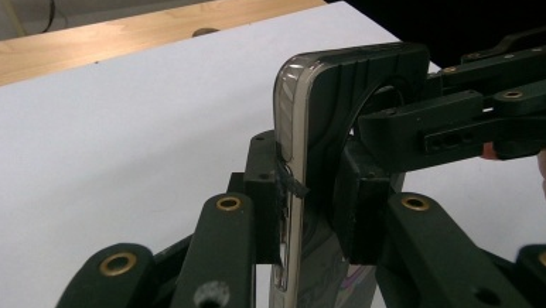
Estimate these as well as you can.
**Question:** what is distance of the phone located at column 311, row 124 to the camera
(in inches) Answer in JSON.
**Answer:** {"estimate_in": 3.3}

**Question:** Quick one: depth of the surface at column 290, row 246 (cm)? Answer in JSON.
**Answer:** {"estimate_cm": 9.2}

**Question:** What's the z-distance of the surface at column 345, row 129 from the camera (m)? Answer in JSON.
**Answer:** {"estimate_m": 0.090}

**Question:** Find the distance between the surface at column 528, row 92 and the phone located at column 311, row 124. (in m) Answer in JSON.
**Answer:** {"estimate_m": 0.069}

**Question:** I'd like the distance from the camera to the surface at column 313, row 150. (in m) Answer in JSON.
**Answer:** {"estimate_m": 0.086}

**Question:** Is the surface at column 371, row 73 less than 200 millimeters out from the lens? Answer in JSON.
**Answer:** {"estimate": true}

